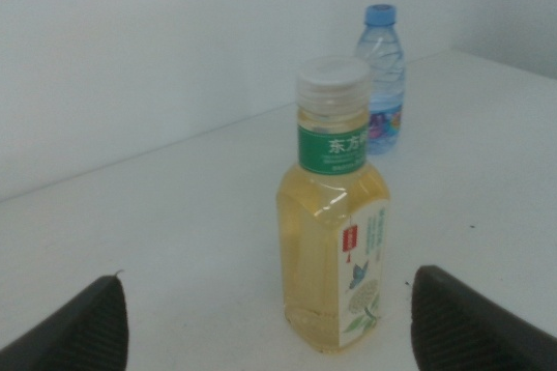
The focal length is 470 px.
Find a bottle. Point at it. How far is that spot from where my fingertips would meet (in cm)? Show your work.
Where the fingertips would meet: at (274, 300), depth ≈ 11.9 cm
Bottle: at (333, 196), depth ≈ 26.0 cm
Ahead = object depth - fingertip depth = 26.0 - 11.9 = 14.1 cm
Right of the fingertips ≈ 3.7 cm
Down from the fingertips ≈ -2.4 cm
Total distance = sqrt(ahead^2 + right^2 + down^2) = sqrt(14.1^2 + 3.7^2 + (-2.4)^2) = 14.8 cm
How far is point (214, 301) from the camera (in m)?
0.397
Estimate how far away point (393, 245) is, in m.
0.430
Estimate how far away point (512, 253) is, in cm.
40.8
